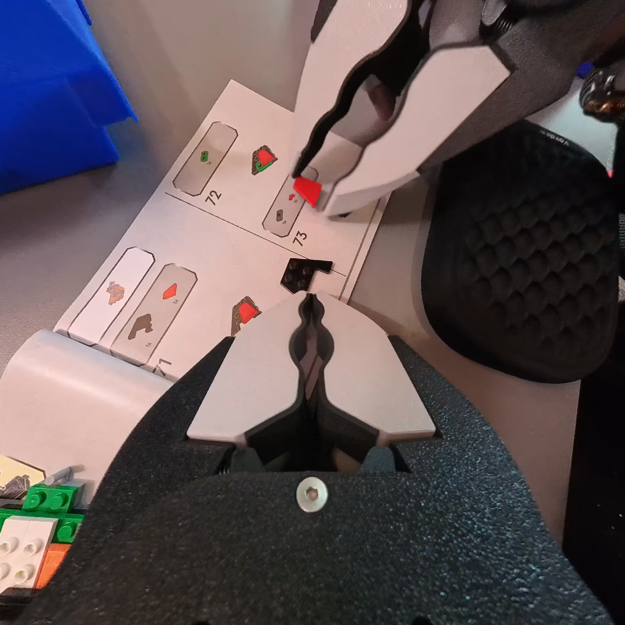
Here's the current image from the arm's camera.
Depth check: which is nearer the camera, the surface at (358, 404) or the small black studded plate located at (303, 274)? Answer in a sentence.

When the surface at (358, 404) and the small black studded plate located at (303, 274) are compared by distance to the camera, the closer is the surface at (358, 404).

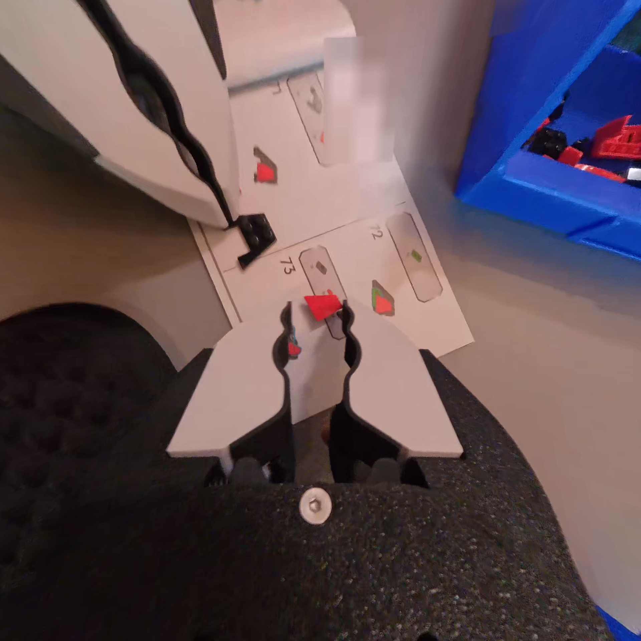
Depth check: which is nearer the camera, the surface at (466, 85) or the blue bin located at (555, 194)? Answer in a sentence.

When the surface at (466, 85) and the blue bin located at (555, 194) are compared by distance to the camera, the closer is the blue bin located at (555, 194).

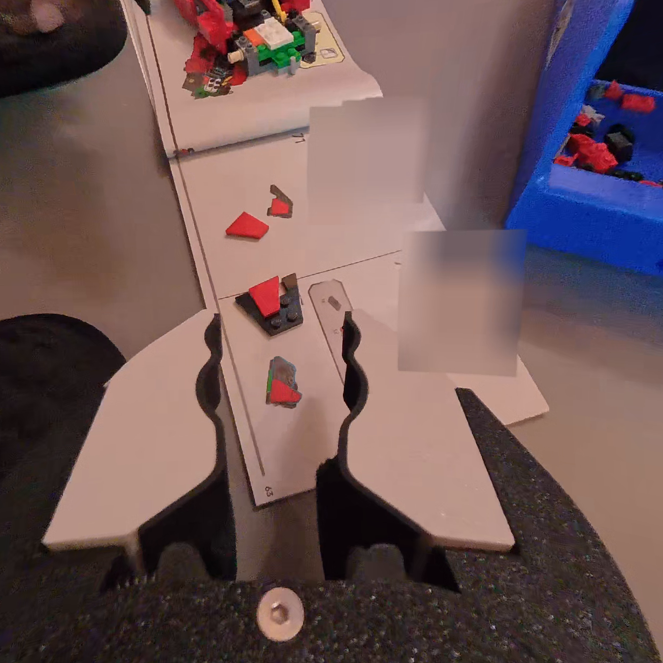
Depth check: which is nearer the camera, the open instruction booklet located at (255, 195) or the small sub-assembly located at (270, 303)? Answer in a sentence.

When the open instruction booklet located at (255, 195) and the small sub-assembly located at (270, 303) are compared by distance to the camera, the closer is the small sub-assembly.

